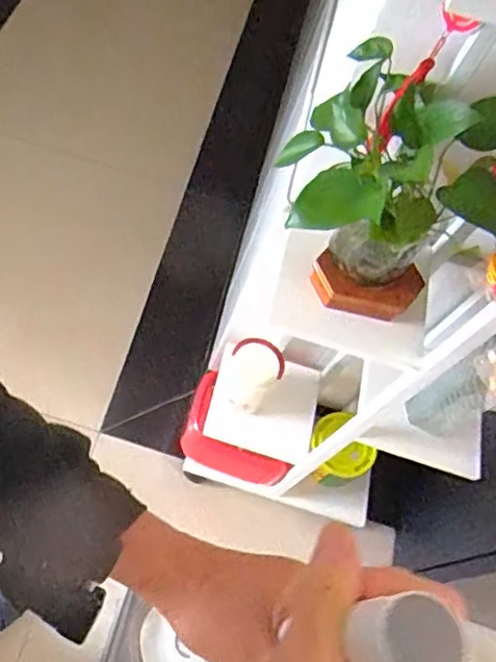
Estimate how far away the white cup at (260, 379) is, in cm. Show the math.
Edge pixels: (252, 337), (252, 413)
Actual size ~ 13.9 cm
Apparent size = 413 - 337 = 76 px
Focal length ~ 610 px
Depth = focal length * actual size / apparent size = 610 * 13.9 / 76 = 111.6 cm
